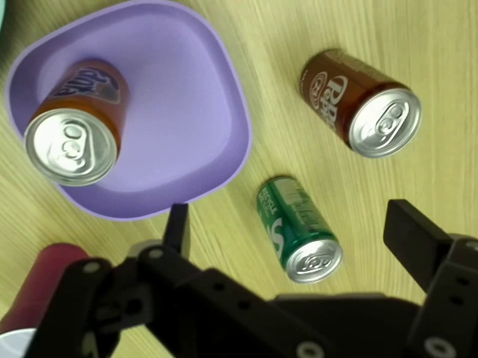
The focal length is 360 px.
**If a pointer landed on the orange Fanta can at column 96, row 99 when it was meant for the green can at column 295, row 223, which direction would correct it, right or left?**
right

**If paper is unrolled rightward across the image from beyond both, which of the brown-red Dr Pepper can at column 348, row 95 or the orange Fanta can at column 96, row 99 vanishes under it second?**
the brown-red Dr Pepper can

**Which side edge, right or left, could the brown-red Dr Pepper can at column 348, row 95 reach only after the longer sideways trip?**
left

